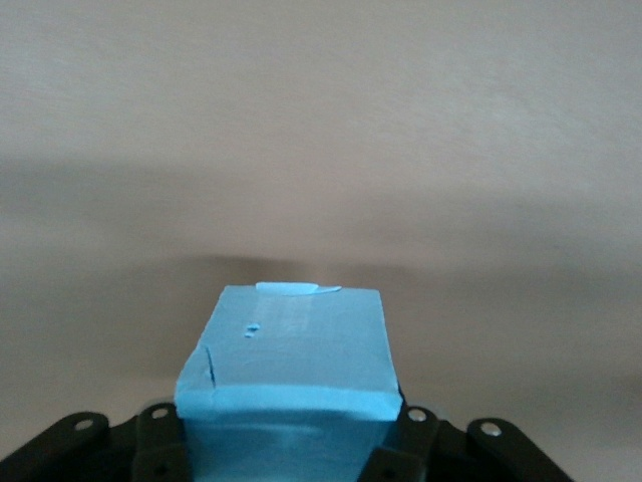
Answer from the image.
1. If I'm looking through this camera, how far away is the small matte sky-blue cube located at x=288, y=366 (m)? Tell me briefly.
0.119m, roughly.
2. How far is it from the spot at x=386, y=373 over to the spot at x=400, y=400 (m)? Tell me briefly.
Straight line: 0.009m.
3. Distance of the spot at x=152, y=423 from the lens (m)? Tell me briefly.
Depth: 0.108m.
